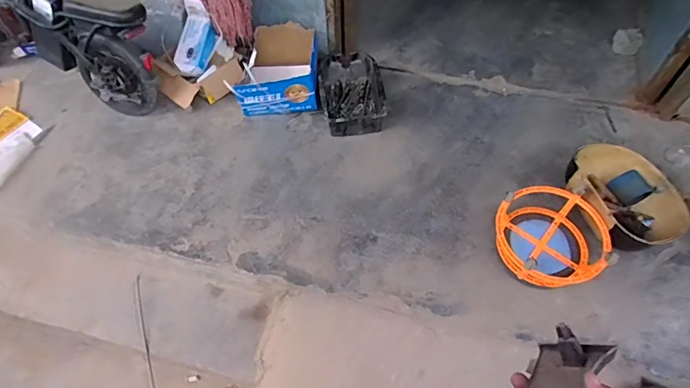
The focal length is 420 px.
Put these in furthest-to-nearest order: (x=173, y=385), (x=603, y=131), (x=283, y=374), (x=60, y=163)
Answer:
(x=603, y=131)
(x=60, y=163)
(x=173, y=385)
(x=283, y=374)

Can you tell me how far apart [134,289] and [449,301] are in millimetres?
1075

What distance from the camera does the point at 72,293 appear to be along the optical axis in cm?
146.3

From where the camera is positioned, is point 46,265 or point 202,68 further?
point 202,68

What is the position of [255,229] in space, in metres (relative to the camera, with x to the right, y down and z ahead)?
(-0.312, 0.123, 1.461)

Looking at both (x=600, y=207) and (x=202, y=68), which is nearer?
(x=600, y=207)

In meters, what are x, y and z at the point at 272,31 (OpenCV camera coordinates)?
(-0.280, -0.629, 1.621)

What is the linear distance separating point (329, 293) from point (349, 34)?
106.8cm

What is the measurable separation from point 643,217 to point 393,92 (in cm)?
106.8

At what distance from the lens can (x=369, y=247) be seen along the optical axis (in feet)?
4.684

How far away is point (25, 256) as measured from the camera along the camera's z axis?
4.844 feet

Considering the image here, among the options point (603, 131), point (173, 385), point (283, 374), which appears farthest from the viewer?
point (603, 131)

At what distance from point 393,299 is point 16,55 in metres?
1.959

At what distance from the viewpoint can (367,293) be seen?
134.6cm

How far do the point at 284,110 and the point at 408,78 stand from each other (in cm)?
58.2

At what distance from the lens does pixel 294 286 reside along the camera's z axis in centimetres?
136.7

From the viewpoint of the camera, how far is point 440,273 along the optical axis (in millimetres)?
1365

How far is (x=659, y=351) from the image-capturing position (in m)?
1.212

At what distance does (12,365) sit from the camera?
4.763 feet

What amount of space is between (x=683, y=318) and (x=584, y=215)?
1.316ft

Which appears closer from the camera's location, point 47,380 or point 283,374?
point 283,374

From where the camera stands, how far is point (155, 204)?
1.501m

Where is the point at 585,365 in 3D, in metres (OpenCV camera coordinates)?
(0.303, 0.216, 0.529)
